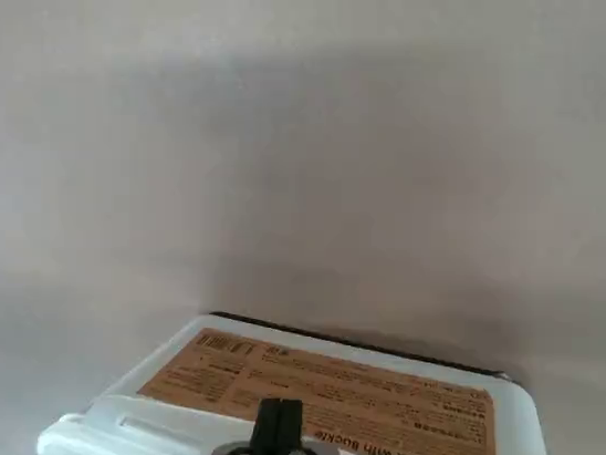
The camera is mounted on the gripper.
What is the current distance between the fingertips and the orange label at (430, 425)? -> About 68 mm.
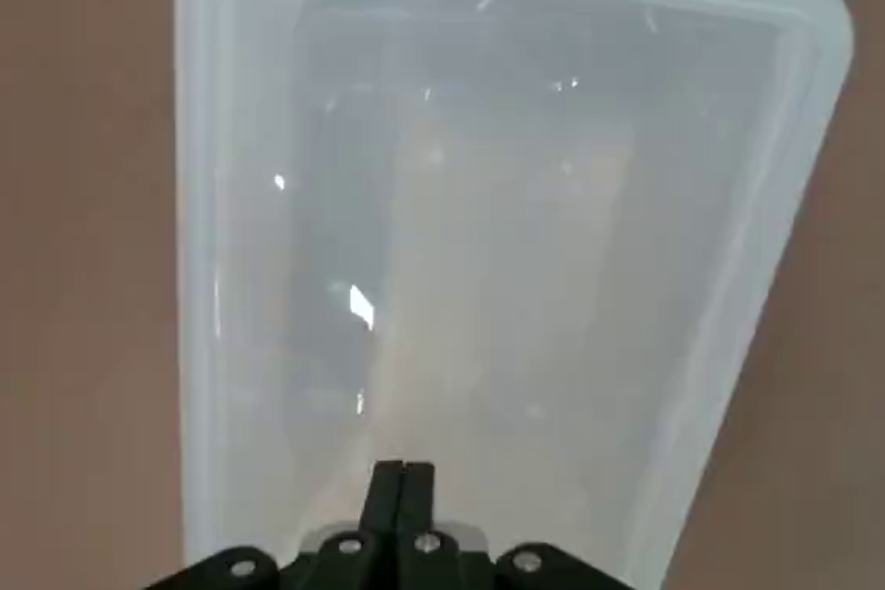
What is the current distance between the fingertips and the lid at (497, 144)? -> About 150 mm.
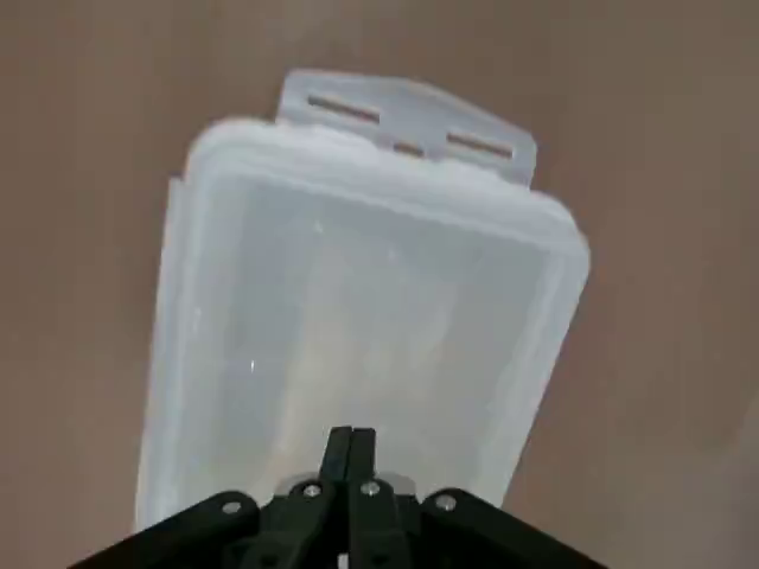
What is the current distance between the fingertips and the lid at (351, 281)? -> About 141 mm.
